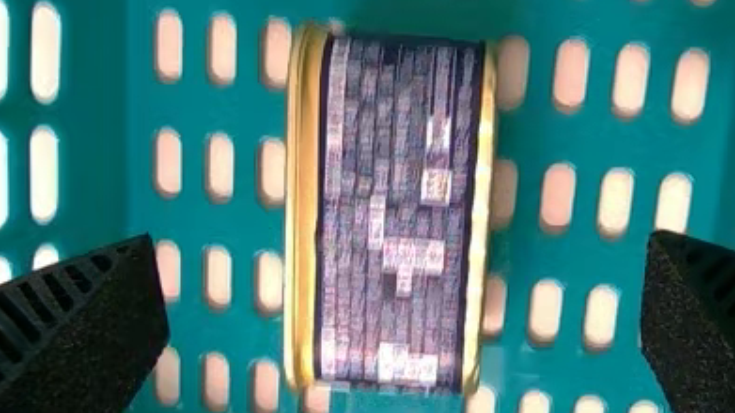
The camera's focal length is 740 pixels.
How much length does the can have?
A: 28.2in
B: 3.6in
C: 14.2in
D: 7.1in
B
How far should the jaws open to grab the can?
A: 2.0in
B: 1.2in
A
